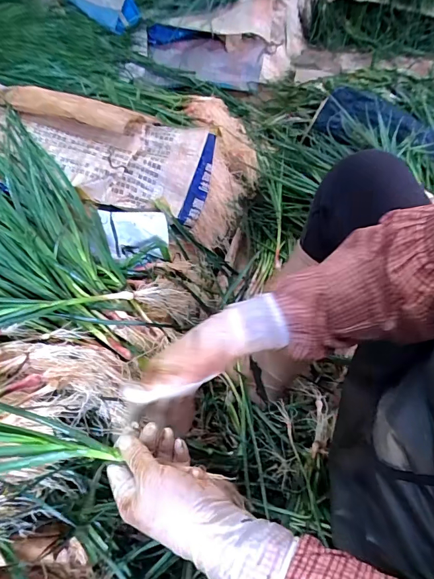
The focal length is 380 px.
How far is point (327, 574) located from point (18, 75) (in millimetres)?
1520

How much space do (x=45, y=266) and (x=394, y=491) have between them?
0.515 metres

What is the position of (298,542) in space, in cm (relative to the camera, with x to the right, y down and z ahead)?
(6.3, 19.5, 29.4)

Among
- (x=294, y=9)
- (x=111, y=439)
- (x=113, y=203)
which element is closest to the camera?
(x=111, y=439)

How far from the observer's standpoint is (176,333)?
578mm

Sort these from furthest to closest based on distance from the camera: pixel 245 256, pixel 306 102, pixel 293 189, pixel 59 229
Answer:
pixel 306 102, pixel 245 256, pixel 293 189, pixel 59 229

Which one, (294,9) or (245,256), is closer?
(245,256)

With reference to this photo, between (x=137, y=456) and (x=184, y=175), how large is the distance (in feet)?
1.779

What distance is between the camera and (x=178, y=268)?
0.682 m

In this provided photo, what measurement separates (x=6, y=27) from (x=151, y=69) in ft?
1.612

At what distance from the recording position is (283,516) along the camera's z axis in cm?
52.4

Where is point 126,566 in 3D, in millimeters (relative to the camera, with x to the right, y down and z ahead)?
(-113, 346, 476)

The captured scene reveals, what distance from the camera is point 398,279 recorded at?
0.360 m

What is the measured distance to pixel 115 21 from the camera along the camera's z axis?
1365 millimetres

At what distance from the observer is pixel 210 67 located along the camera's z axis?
144.5 centimetres

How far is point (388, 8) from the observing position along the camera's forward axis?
1989mm

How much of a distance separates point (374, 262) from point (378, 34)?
2.159 metres

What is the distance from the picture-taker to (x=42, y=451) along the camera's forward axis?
14.08 inches

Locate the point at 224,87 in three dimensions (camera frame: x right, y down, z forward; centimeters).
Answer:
(2.9, -77.4, 145.7)

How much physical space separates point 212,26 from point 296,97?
404 millimetres

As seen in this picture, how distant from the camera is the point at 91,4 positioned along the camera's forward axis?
4.353 ft

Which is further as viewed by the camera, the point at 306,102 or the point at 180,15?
the point at 180,15

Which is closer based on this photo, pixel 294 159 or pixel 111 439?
pixel 111 439
